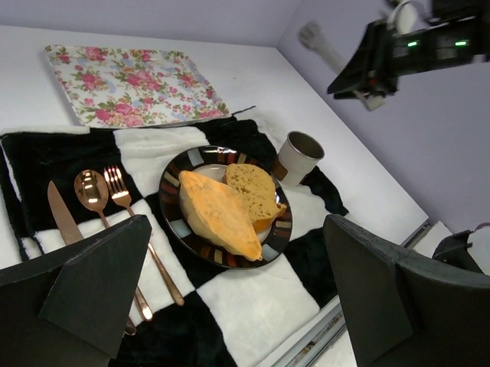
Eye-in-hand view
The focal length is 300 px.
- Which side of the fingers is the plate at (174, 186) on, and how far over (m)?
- left: 0.100 m
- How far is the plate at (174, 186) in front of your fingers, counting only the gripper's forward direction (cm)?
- 20.0 cm
